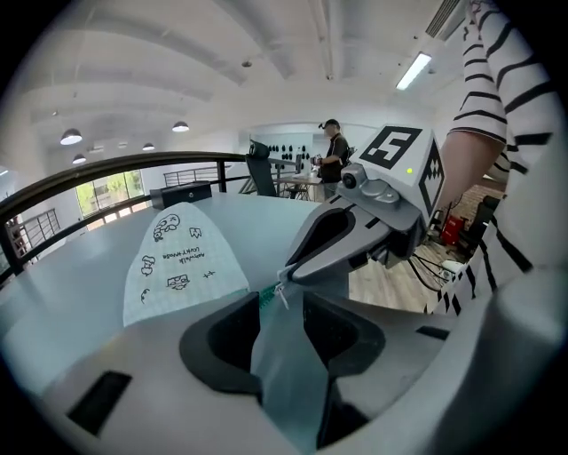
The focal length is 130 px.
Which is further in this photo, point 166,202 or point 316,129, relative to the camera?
point 316,129

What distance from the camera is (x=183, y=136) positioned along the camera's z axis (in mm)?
4219

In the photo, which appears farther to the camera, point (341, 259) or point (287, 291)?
point (287, 291)

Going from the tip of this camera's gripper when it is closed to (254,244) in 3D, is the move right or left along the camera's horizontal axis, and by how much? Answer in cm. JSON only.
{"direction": "left", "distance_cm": 6.1}

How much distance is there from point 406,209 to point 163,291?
246 mm

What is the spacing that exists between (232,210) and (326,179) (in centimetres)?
166.7

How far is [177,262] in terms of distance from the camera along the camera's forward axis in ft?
0.441

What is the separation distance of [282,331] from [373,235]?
0.120m

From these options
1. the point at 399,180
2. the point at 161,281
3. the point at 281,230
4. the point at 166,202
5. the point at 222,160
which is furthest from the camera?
the point at 222,160

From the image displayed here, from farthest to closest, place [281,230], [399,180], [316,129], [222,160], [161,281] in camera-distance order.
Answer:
1. [316,129]
2. [222,160]
3. [281,230]
4. [161,281]
5. [399,180]

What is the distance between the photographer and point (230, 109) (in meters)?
3.461

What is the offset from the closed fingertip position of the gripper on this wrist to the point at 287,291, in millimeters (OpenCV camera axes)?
(-2, 17, 31)

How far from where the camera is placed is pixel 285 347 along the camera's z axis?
95 millimetres

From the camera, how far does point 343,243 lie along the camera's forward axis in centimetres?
11.7

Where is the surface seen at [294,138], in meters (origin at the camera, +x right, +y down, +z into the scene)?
(0.392, -3.122, 4.166)

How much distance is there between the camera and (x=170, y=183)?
485.1 cm

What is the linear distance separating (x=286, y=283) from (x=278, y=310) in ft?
0.103

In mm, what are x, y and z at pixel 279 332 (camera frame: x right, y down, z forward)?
(-4, 98, 108)

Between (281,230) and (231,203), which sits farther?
(231,203)

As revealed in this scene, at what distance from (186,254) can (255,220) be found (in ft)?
0.712

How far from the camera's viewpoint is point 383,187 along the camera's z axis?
10.6 cm

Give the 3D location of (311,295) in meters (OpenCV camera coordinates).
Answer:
(0.021, 0.051, 0.093)

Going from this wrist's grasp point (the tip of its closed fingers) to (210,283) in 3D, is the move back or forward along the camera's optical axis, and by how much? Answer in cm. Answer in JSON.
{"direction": "forward", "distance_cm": 2.5}

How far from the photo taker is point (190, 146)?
4.406 m

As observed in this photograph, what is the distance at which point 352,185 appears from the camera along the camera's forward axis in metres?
0.133

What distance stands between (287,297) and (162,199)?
1.815ft

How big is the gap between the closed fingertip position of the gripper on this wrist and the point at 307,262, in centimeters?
3.0
